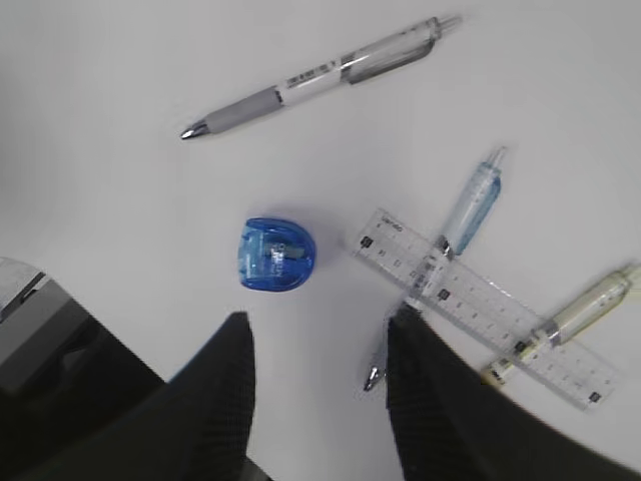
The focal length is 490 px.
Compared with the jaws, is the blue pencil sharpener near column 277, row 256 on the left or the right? left
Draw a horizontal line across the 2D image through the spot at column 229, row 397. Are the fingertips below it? no
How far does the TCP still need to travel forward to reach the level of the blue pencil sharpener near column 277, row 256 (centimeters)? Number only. 12.3
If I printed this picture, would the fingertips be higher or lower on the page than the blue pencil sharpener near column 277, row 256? lower
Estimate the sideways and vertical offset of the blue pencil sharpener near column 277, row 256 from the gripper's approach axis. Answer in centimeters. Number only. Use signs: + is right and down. [-1.8, 4.7]
